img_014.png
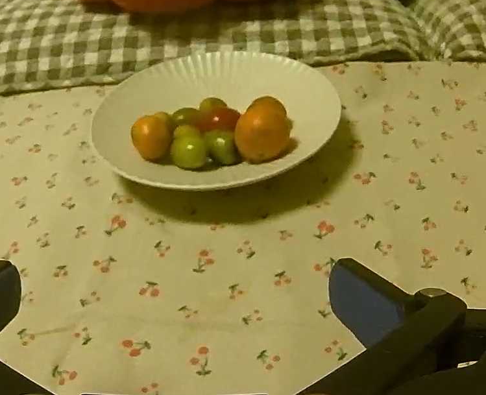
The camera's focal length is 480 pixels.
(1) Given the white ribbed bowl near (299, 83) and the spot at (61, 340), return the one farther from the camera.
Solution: the white ribbed bowl near (299, 83)
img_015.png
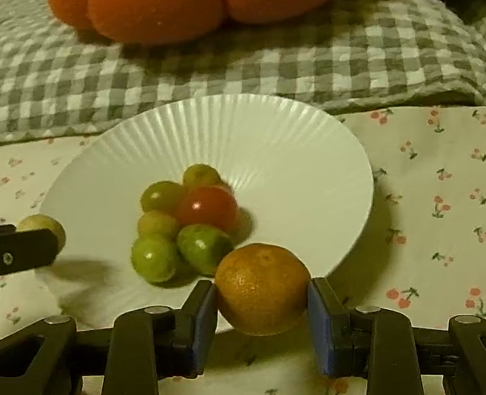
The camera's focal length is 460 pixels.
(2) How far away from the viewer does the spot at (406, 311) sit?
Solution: 9.0 inches
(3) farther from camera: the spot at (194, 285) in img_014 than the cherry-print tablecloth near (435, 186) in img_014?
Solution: no
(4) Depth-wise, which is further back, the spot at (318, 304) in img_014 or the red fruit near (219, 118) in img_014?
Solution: the red fruit near (219, 118) in img_014
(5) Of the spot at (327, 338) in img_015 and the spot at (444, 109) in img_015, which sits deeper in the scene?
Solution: the spot at (444, 109) in img_015
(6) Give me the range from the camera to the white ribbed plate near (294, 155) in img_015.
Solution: 12.1 inches
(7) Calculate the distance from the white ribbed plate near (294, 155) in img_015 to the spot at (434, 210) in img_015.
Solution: 3.9 inches
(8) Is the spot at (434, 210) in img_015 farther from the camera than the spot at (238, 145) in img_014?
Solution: no
